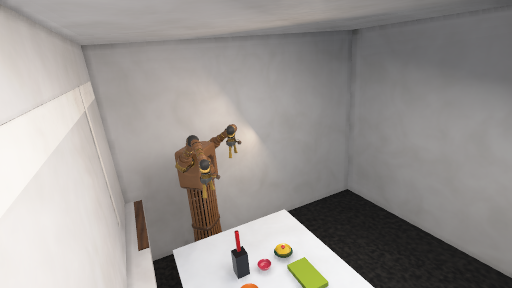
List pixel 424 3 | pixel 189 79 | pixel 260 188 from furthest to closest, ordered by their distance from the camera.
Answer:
pixel 260 188 → pixel 189 79 → pixel 424 3

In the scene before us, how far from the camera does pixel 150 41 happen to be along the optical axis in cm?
252.6

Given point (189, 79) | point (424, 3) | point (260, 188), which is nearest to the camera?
point (424, 3)

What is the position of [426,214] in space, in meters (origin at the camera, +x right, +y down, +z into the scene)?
(2.031, 0.840, 3.151)

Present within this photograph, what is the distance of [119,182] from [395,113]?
3245 millimetres

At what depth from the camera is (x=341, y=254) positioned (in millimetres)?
2967

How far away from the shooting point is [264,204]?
363.9 centimetres

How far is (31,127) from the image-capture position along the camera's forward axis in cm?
76.1

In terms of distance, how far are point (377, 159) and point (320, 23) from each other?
7.110 ft

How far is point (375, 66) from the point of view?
3343 mm

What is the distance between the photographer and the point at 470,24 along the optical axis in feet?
7.767

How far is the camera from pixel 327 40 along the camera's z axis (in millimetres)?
3409

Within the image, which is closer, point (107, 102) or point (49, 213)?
point (49, 213)

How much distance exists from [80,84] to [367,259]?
10.201 ft

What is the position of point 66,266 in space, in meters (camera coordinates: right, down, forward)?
(-0.564, 0.365, 0.788)

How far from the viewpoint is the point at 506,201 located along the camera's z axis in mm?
2410

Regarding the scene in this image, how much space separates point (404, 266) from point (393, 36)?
2.522 meters

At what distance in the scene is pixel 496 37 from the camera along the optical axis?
2.226m

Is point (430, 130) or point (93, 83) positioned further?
point (430, 130)

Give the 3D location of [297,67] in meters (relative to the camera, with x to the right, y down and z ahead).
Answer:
(0.520, -0.959, 3.315)

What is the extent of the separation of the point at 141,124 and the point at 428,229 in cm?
348.5

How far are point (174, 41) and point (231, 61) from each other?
62.5 cm

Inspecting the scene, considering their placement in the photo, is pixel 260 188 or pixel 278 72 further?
pixel 260 188
